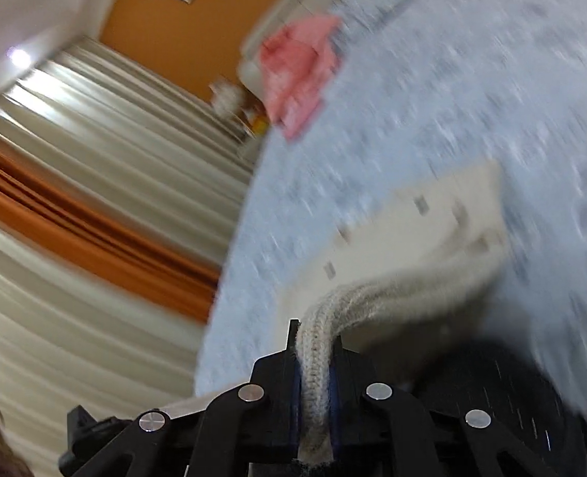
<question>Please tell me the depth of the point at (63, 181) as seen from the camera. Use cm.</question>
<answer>Depth: 144.1 cm.</answer>
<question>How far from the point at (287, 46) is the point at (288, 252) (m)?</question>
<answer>Straight line: 1.329 m.</answer>
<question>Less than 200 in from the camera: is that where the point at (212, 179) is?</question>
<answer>yes</answer>
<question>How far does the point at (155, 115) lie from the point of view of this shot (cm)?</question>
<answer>I'd estimate 208.6 cm.</answer>
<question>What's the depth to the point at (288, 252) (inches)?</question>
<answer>Estimated at 33.6 in.</answer>
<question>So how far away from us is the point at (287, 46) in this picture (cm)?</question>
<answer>It's roughly 157.9 cm from the lens.</answer>
